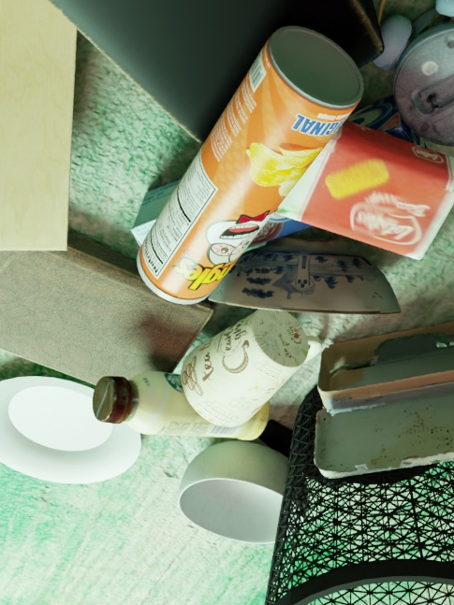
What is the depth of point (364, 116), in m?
0.622
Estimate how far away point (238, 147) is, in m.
0.525
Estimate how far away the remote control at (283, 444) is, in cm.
90.4
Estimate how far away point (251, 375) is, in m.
0.722
